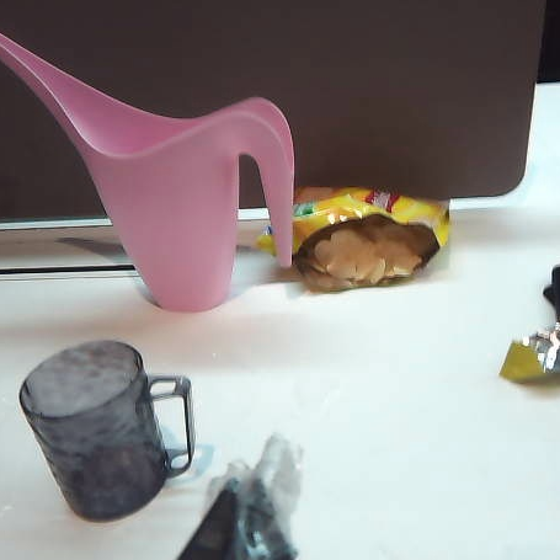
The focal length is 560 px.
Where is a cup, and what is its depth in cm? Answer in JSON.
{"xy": [86, 400], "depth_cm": 35.8}
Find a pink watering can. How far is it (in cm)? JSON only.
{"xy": [163, 172], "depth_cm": 50.1}
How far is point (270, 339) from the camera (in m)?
0.551
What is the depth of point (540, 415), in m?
0.428
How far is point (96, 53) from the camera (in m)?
0.697
